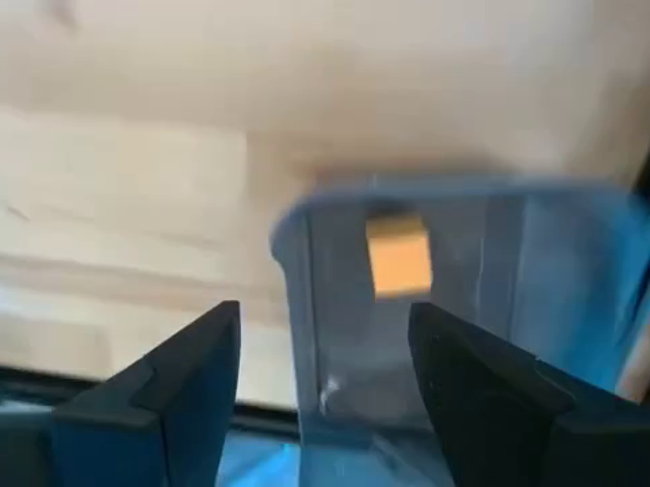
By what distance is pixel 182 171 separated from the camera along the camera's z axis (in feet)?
0.833

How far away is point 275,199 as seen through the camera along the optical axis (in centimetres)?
26.1

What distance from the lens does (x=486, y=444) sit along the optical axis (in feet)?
0.256

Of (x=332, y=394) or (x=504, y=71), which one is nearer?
(x=504, y=71)

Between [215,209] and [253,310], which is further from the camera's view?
[253,310]

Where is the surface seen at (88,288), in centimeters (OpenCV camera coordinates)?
(-16.4, 3.2, 28.9)

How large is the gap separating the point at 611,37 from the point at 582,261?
0.120 metres

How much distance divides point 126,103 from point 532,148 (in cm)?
22.8

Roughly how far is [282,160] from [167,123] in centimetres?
6.9

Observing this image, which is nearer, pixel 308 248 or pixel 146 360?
pixel 146 360

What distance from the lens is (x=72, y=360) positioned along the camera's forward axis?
0.315 metres

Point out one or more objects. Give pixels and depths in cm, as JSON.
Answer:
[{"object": "orange block", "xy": [400, 257], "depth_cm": 23.4}]

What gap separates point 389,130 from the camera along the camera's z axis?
0.801ft

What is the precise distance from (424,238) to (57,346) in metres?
0.276

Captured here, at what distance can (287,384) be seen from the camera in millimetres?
322

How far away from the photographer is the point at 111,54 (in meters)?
0.227

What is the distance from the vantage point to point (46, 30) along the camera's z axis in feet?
0.727

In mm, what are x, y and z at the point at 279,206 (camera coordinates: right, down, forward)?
(-28, -22, 263)
